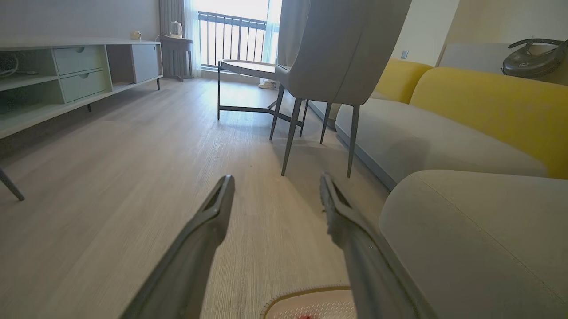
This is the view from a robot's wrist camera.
What's the depth to point x=425, y=17? 2.22 m
What distance separates point x=383, y=186 from point x=488, y=13? 2.11 m
How far is point x=383, y=186 from where the picture was taken? 1.20 m
From point x=247, y=19, how far is point x=74, y=182? 3.53 m
What distance separates point x=247, y=19 from the camera? 3.54 m
Estimate the distance that separates point x=193, y=27 and point x=421, y=57. 3.14 m
depth from camera for point x=421, y=57 2.22 m
